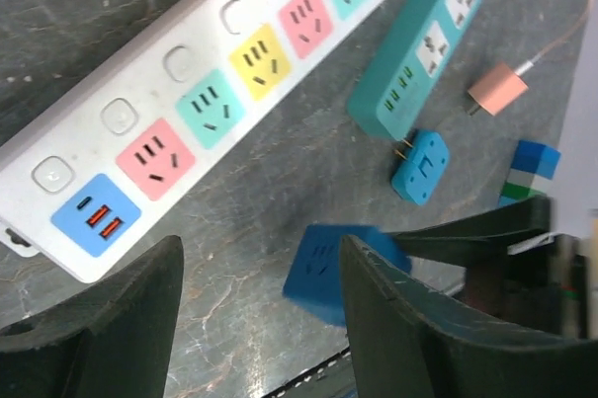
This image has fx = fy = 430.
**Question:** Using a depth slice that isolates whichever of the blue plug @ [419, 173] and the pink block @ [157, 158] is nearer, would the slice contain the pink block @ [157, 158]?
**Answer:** Yes

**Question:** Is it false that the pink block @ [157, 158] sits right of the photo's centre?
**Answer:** Yes

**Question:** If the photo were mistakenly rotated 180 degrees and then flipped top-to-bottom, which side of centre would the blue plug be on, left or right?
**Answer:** Left

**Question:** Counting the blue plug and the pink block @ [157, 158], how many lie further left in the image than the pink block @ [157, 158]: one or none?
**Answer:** None

